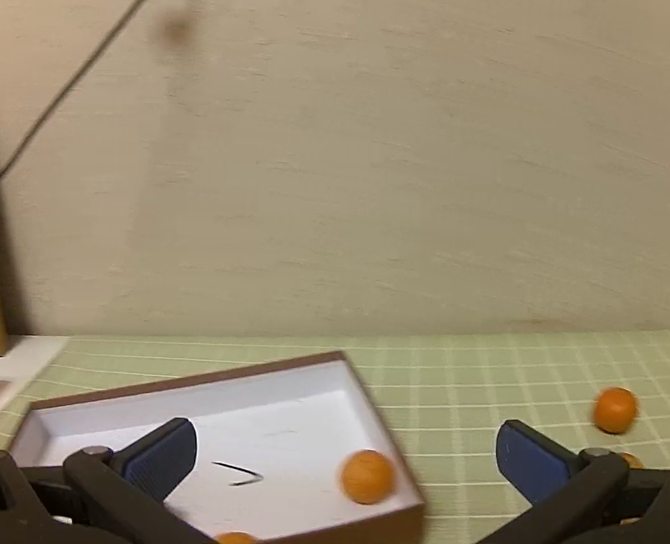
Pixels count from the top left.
Camera-to-white-lined box located at 297,389 range?
448 mm
The green-gridded bench located at 487,377 and the spot at pixel 191,127: which is further from the camera?
The spot at pixel 191,127
how far past the spot at pixel 436,422 is the spot at pixel 588,188, depth-wise
88 mm
What's the as-the-crow-flies distance from the green-gridded bench located at 487,377 to the white-lined box located at 297,389?
194 mm
is the spot at pixel 67,136 closer than 380 mm to the camera
No
Say whether the spot at pixel 174,334 sits closer to the lens than the spot at pixel 343,203 does.
No
How far is the spot at pixel 599,4 from where the picture was taken?
415 mm
